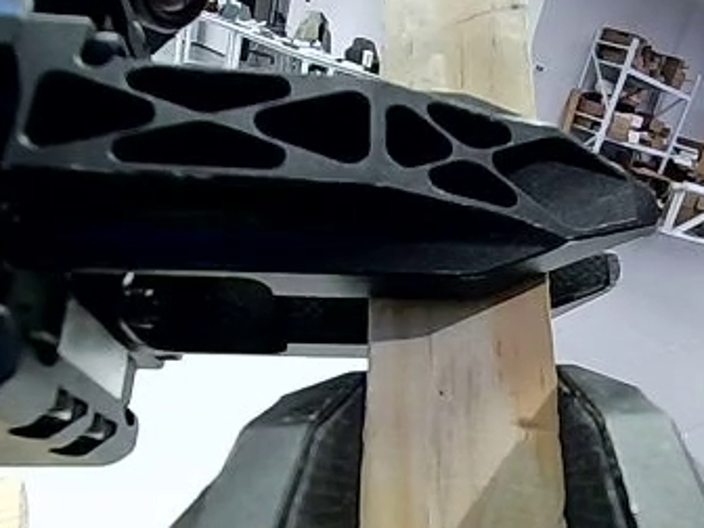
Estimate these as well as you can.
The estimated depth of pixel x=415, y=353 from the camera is 94 mm.
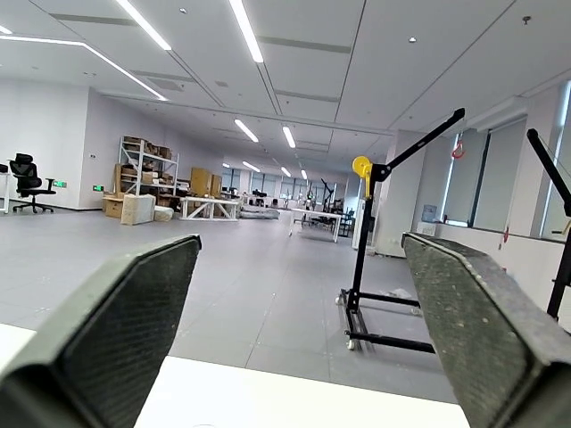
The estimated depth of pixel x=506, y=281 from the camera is 63 mm.
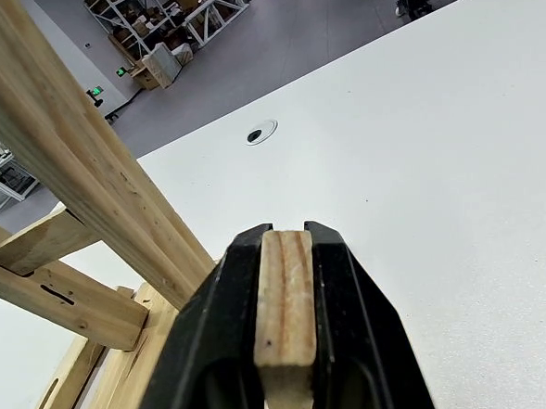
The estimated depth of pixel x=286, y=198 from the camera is 287 mm.
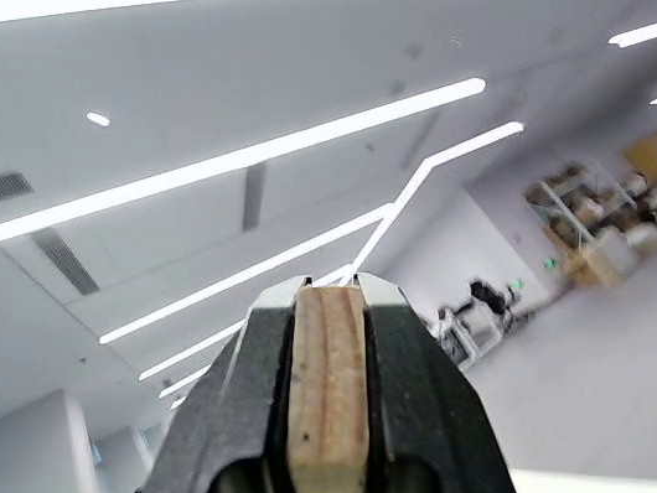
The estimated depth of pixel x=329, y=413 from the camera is 60 mm.
